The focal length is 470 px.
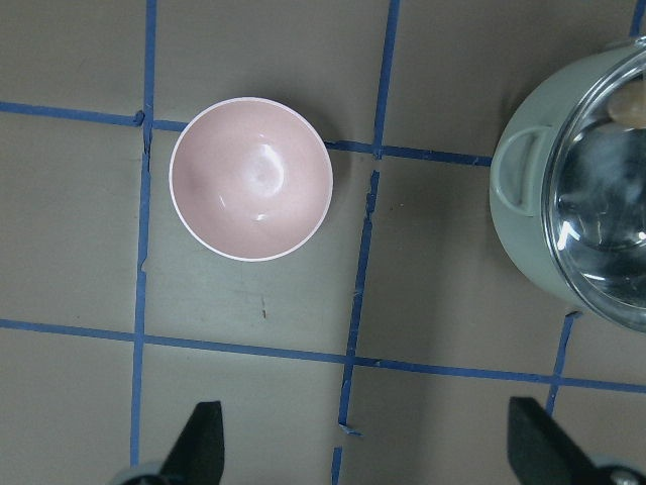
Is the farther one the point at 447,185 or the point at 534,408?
the point at 447,185

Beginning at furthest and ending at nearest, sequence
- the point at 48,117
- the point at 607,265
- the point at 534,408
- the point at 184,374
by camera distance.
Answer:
the point at 184,374
the point at 48,117
the point at 607,265
the point at 534,408

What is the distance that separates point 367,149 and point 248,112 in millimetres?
127

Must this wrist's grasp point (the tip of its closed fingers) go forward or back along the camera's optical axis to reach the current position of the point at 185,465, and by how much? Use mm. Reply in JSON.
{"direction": "back", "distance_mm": 49}

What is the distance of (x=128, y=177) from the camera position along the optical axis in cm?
49.1

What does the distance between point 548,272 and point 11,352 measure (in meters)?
0.569

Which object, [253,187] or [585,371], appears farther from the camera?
[585,371]

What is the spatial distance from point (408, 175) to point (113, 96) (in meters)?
0.313

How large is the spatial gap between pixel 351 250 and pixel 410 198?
0.083m

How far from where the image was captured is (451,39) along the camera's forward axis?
46.5 cm

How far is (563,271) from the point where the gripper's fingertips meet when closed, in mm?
281

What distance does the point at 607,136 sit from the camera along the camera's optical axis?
1.441ft

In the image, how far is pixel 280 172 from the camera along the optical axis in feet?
1.582

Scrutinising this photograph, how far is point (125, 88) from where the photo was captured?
473 mm

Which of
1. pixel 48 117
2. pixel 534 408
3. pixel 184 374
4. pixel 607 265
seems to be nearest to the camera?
pixel 534 408

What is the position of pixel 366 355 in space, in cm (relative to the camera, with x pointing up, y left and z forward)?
(-12.9, -4.5, 53.0)

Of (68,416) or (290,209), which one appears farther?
(68,416)

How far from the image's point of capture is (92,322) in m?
0.522

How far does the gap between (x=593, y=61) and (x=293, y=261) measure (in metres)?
0.331

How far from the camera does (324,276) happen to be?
0.512 m

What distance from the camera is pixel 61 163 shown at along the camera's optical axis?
48.7cm

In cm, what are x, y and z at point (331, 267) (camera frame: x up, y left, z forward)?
(-2.8, -0.4, 51.0)

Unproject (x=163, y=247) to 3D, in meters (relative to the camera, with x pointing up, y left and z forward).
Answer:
(-0.006, 0.178, 0.505)

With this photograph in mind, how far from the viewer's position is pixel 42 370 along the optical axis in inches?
20.96

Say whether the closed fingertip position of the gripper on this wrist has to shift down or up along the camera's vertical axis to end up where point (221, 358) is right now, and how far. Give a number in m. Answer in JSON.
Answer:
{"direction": "down", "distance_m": 0.074}

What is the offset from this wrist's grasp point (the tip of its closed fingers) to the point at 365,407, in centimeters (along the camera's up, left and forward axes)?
(-13.4, -3.3, 38.2)

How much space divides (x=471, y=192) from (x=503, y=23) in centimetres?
16.8
